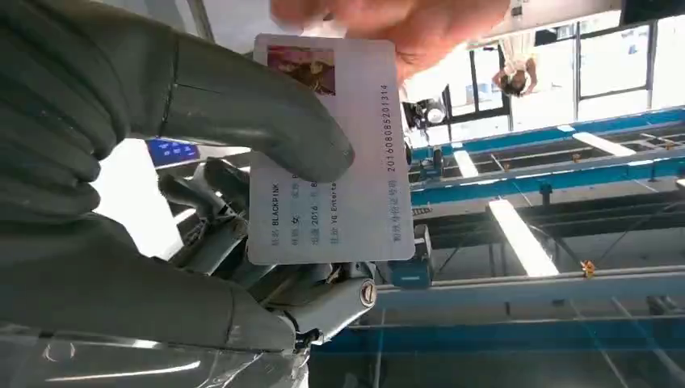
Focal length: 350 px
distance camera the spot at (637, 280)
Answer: Approximately 1.9 meters.
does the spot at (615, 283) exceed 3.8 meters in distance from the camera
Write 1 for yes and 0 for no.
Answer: 0
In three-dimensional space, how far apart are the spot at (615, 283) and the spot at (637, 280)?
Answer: Approximately 0.1 meters.
